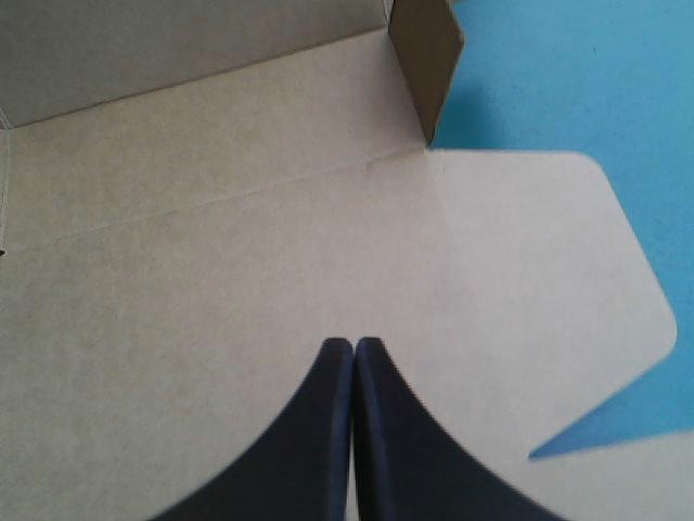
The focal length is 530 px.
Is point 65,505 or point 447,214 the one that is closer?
point 65,505

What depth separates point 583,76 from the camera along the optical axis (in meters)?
0.428

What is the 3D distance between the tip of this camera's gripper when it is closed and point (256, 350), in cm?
20.1

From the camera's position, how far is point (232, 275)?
13.19 inches

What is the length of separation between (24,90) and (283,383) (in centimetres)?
27.3

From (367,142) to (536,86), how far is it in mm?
146

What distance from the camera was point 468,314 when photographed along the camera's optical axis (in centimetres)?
32.8

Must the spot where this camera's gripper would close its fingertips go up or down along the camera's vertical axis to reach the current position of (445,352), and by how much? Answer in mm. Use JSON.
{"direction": "down", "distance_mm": 37}

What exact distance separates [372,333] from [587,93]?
10.25 inches

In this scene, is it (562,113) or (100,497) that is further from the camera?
(562,113)

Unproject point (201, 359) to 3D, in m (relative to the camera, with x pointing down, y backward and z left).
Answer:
(0.072, -0.309, 0.083)

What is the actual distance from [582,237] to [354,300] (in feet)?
0.522

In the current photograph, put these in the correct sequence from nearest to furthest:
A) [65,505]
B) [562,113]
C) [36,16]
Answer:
1. [65,505]
2. [36,16]
3. [562,113]

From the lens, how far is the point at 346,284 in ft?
1.095

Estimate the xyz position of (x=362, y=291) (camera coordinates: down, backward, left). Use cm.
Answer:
(3.5, -33.2, -1.0)

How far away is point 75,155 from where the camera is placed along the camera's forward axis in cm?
37.7

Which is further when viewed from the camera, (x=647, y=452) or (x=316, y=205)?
(x=316, y=205)

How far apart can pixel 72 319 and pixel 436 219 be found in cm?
23.4

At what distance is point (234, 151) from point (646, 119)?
308 millimetres

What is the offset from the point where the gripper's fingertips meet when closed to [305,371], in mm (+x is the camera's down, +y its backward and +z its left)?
(46, -185, 25)

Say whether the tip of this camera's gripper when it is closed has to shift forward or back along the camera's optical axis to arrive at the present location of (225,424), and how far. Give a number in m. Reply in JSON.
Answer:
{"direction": "forward", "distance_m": 0.170}

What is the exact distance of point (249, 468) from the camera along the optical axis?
71 millimetres

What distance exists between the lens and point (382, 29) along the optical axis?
446 millimetres

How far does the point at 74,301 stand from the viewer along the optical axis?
1.063 feet

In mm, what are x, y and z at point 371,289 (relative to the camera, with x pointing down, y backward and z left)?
(34, -333, -16)

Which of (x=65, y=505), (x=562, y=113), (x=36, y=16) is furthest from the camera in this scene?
(x=562, y=113)

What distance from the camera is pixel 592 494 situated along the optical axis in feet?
0.924
